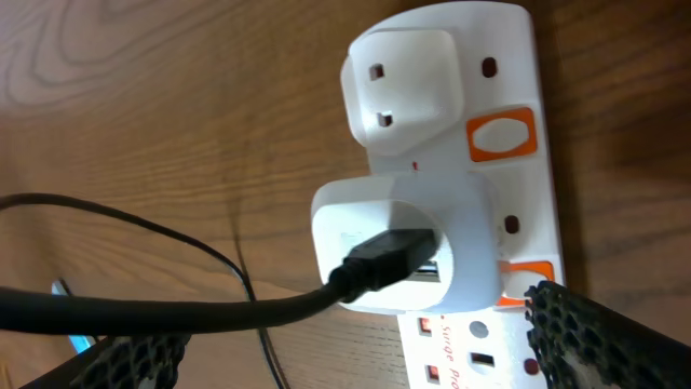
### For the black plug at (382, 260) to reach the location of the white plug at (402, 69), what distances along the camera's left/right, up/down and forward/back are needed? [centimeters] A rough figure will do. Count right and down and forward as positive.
[1, -6, 5]

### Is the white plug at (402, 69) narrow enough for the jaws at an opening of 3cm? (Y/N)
N.

